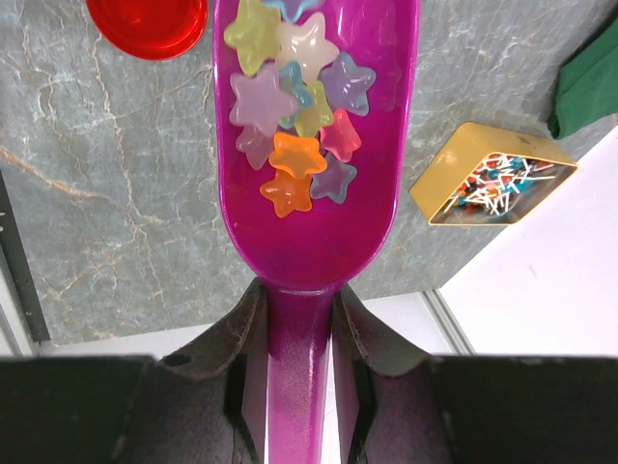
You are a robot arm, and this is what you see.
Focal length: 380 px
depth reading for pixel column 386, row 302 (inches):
30.4
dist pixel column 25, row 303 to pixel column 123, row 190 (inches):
8.1
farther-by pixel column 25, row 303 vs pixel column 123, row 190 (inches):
3.3
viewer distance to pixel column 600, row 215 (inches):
21.9
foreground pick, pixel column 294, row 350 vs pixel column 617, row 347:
pixel column 294, row 350
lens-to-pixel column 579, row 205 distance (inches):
22.9
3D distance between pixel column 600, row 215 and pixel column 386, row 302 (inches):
15.2
